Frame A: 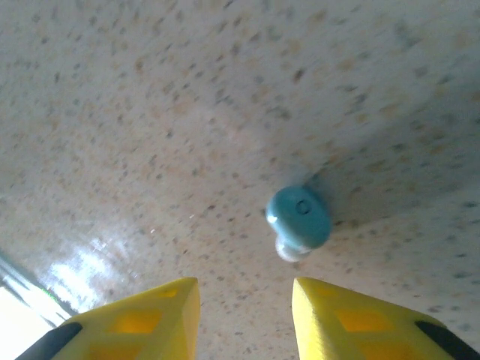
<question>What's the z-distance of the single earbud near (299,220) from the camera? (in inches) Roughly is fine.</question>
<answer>4</answer>
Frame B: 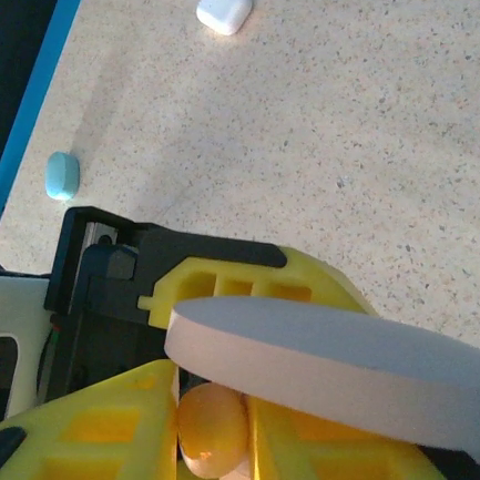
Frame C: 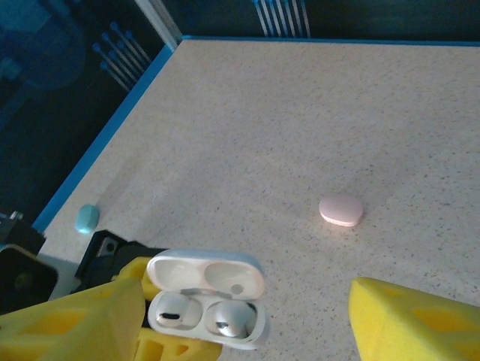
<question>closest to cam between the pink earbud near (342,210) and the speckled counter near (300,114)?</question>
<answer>pink earbud</answer>
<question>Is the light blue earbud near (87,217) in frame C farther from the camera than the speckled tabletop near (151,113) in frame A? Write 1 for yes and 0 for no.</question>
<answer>1</answer>
